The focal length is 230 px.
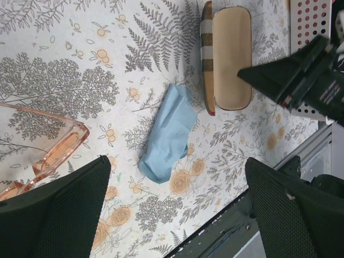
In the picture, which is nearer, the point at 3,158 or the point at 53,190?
the point at 53,190

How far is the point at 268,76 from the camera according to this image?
32.6cm

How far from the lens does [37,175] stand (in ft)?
0.744

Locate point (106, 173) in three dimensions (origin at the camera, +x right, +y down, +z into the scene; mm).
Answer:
(-40, 27, 142)

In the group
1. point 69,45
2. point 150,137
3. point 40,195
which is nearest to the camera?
point 40,195

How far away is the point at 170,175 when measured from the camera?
1.103 ft

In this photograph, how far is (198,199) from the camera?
1.330ft

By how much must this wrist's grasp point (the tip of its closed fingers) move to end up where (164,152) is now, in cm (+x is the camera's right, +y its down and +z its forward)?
(-1.4, 1.3, 18.4)

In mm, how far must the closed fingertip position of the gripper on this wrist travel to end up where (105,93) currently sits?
173

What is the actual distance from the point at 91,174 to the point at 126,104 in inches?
7.61

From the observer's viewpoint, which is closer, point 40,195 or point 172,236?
point 40,195

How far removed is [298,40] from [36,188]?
0.548 metres

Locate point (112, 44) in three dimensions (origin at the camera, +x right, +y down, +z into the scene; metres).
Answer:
(-0.072, -0.103, 0.282)

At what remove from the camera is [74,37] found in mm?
257

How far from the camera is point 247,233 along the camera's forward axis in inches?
19.75

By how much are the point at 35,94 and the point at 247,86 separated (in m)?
0.283

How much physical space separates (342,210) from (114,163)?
27.2 cm

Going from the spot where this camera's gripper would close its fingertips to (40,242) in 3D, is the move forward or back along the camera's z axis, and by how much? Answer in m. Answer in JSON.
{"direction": "back", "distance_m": 0.073}

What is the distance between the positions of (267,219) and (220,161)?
31.5 cm

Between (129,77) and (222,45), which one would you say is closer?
(129,77)

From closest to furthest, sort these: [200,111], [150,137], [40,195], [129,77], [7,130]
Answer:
[40,195] → [7,130] → [129,77] → [150,137] → [200,111]

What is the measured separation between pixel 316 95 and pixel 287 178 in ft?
0.810

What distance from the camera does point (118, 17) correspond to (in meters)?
0.281

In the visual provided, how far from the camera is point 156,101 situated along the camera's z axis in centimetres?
32.8

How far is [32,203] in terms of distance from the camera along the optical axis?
0.076 metres

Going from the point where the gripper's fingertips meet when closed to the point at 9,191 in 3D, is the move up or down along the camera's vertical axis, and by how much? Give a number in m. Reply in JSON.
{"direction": "down", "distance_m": 0.043}

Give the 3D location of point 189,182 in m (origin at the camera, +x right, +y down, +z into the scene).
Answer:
(0.030, 0.090, 0.386)
